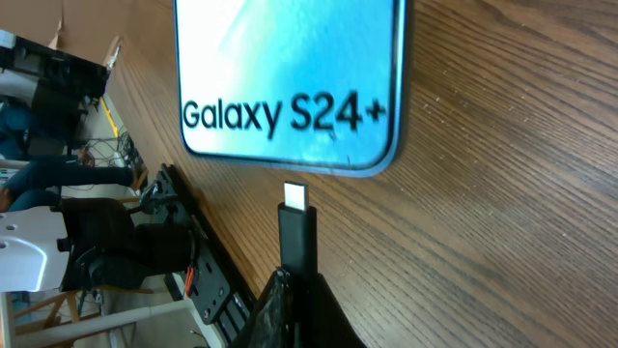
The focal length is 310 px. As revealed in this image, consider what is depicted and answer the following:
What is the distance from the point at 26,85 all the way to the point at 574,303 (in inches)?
160.83

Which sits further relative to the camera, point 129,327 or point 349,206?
point 129,327

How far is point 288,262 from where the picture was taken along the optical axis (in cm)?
8.8

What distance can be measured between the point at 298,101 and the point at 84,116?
3.96m

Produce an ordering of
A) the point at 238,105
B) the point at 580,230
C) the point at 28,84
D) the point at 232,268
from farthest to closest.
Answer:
the point at 28,84
the point at 232,268
the point at 580,230
the point at 238,105

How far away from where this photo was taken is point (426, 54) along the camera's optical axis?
0.892 ft

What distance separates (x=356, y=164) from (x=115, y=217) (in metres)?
0.33

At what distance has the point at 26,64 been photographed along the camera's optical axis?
2943 mm

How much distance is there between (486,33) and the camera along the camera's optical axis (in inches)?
9.60

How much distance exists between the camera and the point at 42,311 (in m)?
2.42

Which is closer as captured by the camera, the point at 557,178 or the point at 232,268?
the point at 557,178

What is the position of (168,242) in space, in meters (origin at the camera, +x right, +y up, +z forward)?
(-0.158, -0.080, 0.359)

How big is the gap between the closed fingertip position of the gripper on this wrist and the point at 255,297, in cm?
29.3

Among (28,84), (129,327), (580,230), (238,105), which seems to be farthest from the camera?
(28,84)

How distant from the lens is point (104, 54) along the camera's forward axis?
0.72 meters

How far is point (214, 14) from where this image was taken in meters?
0.09

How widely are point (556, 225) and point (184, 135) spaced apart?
23.5 cm

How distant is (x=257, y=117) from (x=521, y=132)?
0.714 feet

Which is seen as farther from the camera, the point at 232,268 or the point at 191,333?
the point at 191,333

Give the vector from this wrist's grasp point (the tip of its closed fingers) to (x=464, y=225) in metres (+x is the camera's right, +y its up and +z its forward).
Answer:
(0.122, -0.006, 0.144)

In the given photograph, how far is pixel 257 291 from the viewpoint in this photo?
0.36 m

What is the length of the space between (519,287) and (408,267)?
77 millimetres

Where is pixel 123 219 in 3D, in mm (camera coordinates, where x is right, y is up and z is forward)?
(-191, -49, 324)

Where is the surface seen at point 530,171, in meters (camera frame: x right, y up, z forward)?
(0.157, 0.001, 0.217)

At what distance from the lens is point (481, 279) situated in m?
0.23

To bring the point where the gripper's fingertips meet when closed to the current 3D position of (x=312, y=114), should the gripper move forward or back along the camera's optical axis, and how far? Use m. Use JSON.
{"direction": "back", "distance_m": 0.020}

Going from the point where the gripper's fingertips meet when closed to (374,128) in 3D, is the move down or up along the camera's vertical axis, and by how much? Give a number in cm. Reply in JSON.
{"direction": "up", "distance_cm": 4.4}
